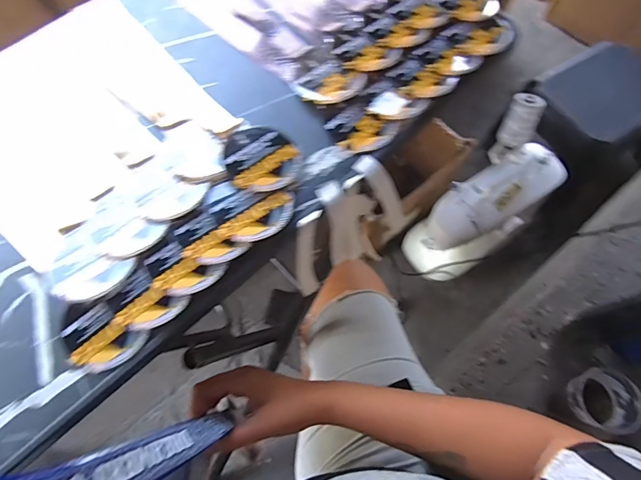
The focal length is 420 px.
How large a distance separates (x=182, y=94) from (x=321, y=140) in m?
0.16

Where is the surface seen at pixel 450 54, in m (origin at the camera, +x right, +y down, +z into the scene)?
(0.134, -0.192, 0.438)

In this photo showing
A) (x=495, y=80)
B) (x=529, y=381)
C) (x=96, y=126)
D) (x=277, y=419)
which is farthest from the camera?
(x=495, y=80)

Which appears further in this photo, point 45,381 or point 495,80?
point 495,80

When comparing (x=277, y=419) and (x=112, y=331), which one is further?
(x=277, y=419)

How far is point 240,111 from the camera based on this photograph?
1.403 feet

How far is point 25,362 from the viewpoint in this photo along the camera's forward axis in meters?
0.34

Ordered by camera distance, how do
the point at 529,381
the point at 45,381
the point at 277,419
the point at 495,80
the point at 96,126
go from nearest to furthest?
the point at 45,381
the point at 277,419
the point at 96,126
the point at 529,381
the point at 495,80

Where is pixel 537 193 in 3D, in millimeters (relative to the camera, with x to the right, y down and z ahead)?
(460, -99, 897)

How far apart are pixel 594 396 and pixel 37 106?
0.78 metres

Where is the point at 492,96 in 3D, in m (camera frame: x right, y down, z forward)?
(0.547, -0.459, 1.351)

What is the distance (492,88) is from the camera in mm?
1343

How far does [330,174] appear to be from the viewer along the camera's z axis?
39.9cm

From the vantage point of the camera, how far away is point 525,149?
0.94 meters

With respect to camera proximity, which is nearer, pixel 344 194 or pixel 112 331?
pixel 112 331

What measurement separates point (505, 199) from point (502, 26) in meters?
0.49

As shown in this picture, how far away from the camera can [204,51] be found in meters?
0.47

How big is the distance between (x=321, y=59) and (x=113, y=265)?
288 mm

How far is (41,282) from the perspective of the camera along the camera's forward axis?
36.0 cm

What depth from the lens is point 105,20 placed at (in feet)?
1.62

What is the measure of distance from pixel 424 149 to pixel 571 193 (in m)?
0.47

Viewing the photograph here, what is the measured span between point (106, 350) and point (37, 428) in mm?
73

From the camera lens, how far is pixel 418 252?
41.48 inches
